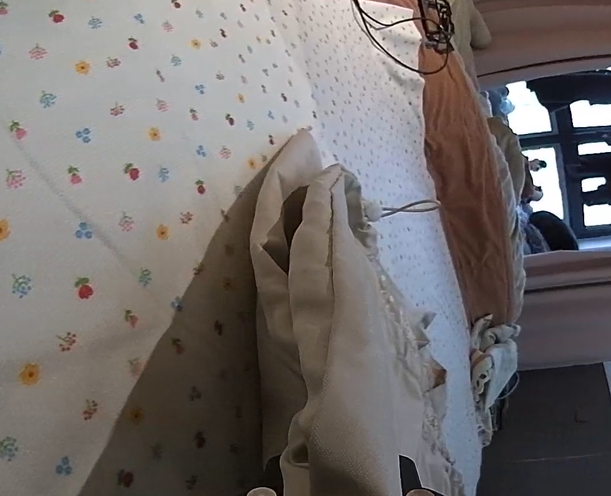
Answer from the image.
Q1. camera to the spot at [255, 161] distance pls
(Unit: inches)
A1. 9.9 inches.

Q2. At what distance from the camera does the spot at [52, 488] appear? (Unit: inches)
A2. 3.6 inches.

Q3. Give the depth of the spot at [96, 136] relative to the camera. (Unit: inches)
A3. 5.7 inches.

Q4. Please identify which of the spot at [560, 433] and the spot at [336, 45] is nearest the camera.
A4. The spot at [336, 45].

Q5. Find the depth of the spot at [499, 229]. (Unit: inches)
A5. 38.9 inches.

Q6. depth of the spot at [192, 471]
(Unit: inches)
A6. 5.8 inches.

